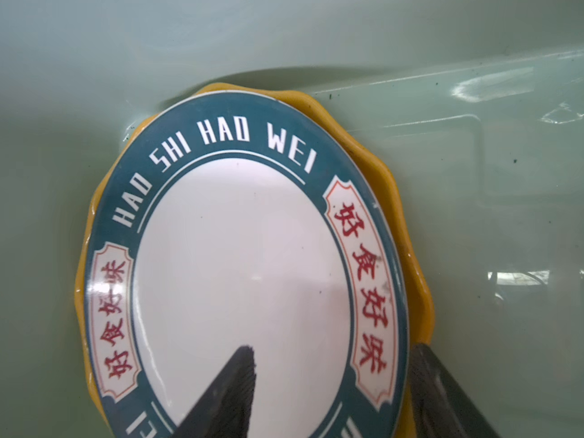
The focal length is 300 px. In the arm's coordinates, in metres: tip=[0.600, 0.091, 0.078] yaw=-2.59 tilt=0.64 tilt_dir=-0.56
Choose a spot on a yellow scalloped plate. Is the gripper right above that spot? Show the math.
Yellow scalloped plate: pixel (423, 305)
Spot straight below the gripper: (352, 327)
Gap right in the image: about 0.029 m
Gap up in the image: about 0.010 m
Image right, in the arm's axes = (cos(yaw), sin(yaw)) = (cos(-2.59), sin(-2.59)) = (-0.852, -0.524)
Image up, in the arm's axes = (-sin(yaw), cos(yaw)) = (0.524, -0.852)
Move = gap right * image right + gap up * image up = 0.029 * (-0.852, -0.524) + 0.010 * (0.524, -0.852) = (-0.019, -0.024) m
Goal = tip + move = (0.600, 0.091) + (-0.019, -0.024) = (0.581, 0.067) m
Distance to move = sqrt((-0.019)^2 + (-0.024)^2) = 0.031 m
Lined up (within 0.02 m)? 0.031 >= 0.02, so no
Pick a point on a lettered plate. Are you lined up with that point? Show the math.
Lettered plate: pixel (240, 268)
Spot straight below the gripper: (352, 327)
Gap right in the image: about -0.058 m
Gap up in the image: about 0.019 m
Image right, in the arm's axes = (cos(yaw), sin(yaw)) = (cos(-2.59), sin(-2.59)) = (-0.852, -0.524)
Image up, in the arm's axes = (-sin(yaw), cos(yaw)) = (0.524, -0.852)
Move = gap right * image right + gap up * image up = -0.058 * (-0.852, -0.524) + 0.019 * (0.524, -0.852) = (0.059, 0.014) m
Goal = tip + move = (0.600, 0.091) + (0.059, 0.014) = (0.659, 0.105) m
Distance to move = sqrt(0.059^2 + 0.014^2) = 0.061 m
Lined up (within 0.02 m)? 0.061 >= 0.02, so no
